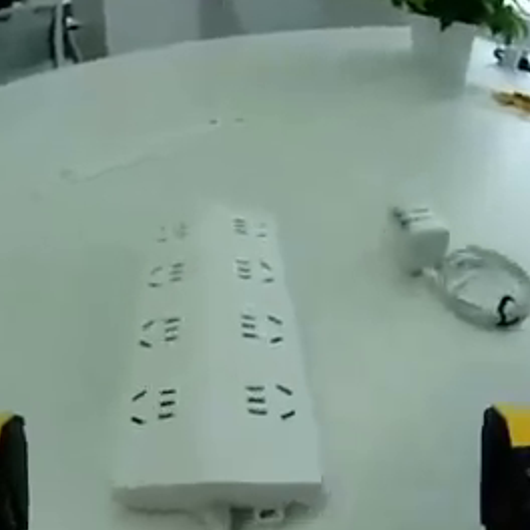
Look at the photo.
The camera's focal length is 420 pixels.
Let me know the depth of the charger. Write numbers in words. Eleven inches.
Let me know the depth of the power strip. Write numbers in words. Eight inches.
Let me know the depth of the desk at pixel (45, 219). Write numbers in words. Fourteen inches.
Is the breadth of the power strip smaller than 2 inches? No.
